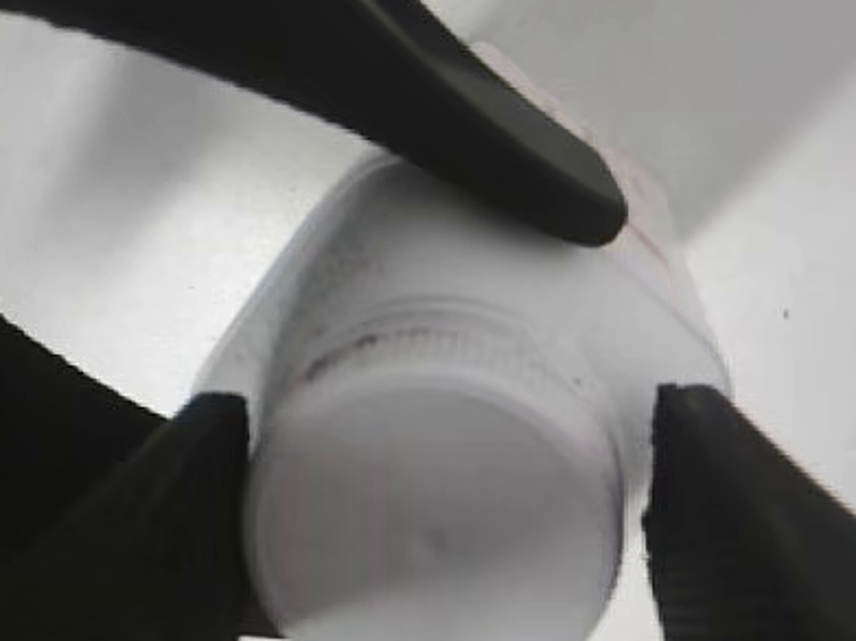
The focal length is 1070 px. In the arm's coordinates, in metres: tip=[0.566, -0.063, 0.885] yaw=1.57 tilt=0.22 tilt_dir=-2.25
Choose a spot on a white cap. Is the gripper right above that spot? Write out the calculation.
White cap: pixel (436, 488)
Where the gripper would land: (452, 472)
Offset right in the image ≈ 0.000 m
Offset up in the image ≈ 0.007 m
Image right, in the arm's axes = (cos(yaw), sin(yaw)) = (cos(1.57), sin(1.57)) = (0.001, 1.000)
Image up, in the arm's axes = (-sin(yaw), cos(yaw)) = (-1.000, 0.001)
Move = offset right × image right + offset up × image up = 0.000 × (0.001, 1.000) + 0.007 × (-1.000, 0.001) = (-0.007, 0.000) m
New position = tip + move = (0.566, -0.063) + (-0.007, 0.000) = (0.559, -0.063) m
Length of the move = √((-0.007)² + 0.000²) = 0.007 m
Lined up (within 0.02 m)? 0.007 < 0.02, so yes
